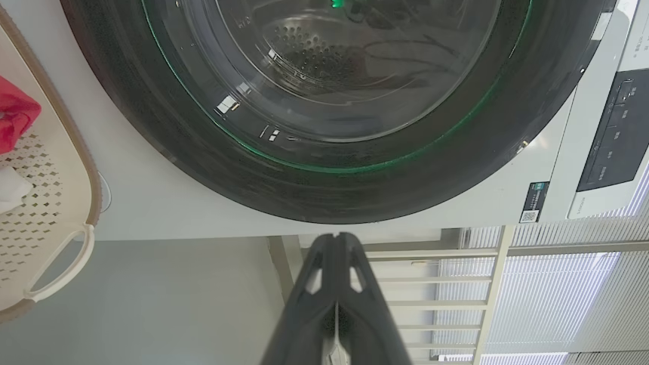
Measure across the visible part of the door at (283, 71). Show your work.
Actual span ≈ 46.9 cm
Edge pixels: (93, 71), (582, 71)
Apparent span = 582 - 93 = 489 px
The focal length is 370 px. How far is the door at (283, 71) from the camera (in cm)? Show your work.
Distance = focal length · actual span / apparent span = 370 · 46.9 / 489 = 35.5 cm
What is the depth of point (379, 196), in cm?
42.1
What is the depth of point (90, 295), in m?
0.638
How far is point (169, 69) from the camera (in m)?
0.367
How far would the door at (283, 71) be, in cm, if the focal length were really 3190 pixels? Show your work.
Distance = focal length · actual span / apparent span = 3190 · 46.9 / 489 = 306.0 cm
